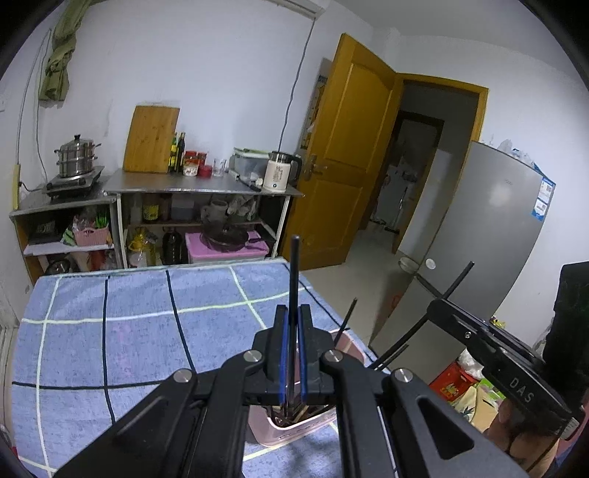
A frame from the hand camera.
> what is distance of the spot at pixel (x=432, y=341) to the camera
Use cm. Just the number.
101
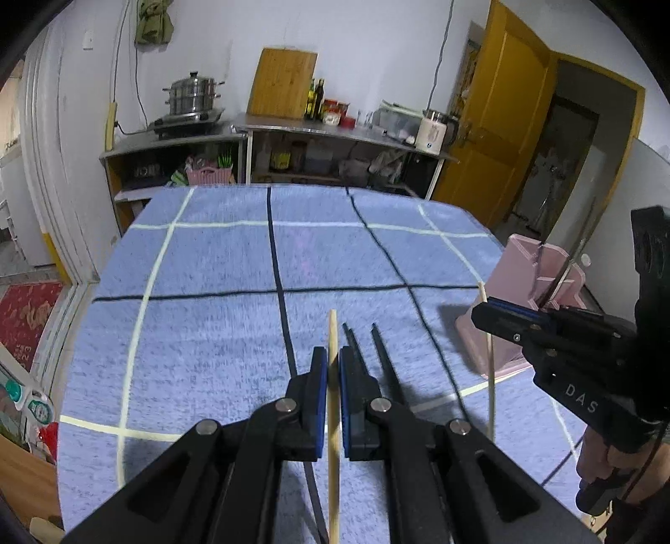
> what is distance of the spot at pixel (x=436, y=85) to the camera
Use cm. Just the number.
124
